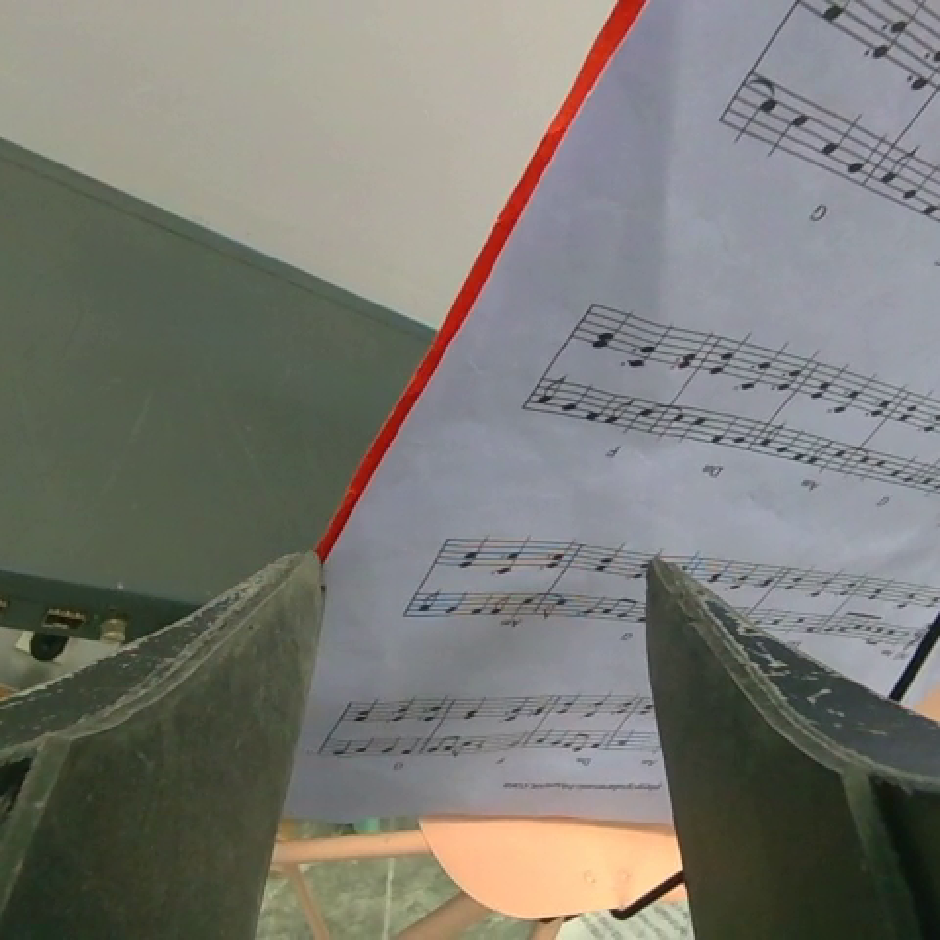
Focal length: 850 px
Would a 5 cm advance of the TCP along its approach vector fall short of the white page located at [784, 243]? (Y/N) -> N
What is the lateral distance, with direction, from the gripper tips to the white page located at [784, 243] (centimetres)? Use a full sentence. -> Measured sideways from the fingers, the position of the white page located at [784, 243] is 4.5 cm right.
